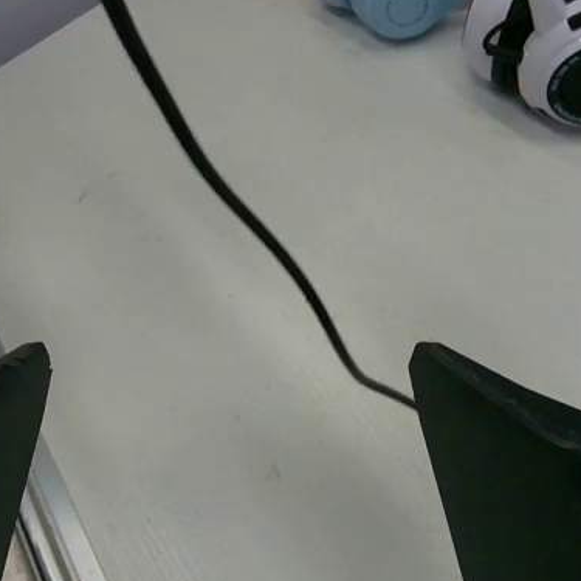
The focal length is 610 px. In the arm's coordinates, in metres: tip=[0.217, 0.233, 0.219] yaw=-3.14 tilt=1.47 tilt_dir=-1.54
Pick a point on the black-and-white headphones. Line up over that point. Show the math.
Black-and-white headphones: pixel (580, 28)
Where the gripper would land: (339, 540)
Offset right in the image ≈ 0.190 m
Offset up in the image ≈ 0.266 m
Image right, in the arm's axes = (cos(yaw), sin(yaw)) = (cos(-3.14), sin(-3.14)) = (-1.000, -0.002)
Image up, in the arm's axes = (-sin(yaw), cos(yaw)) = (0.002, -1.000)
Move = offset right · image right + offset up · image up = 0.190 · (-1.000, -0.002) + 0.266 · (0.002, -1.000) = (-0.189, -0.266) m
Target = tip + move = (0.217, 0.233) + (-0.189, -0.266) = (0.028, -0.033) m
Distance to move = √((-0.189)² + (-0.266)²) = 0.326 m
Lined up before moving (within 0.02 m)? 0.326 ≥ 0.02, so no
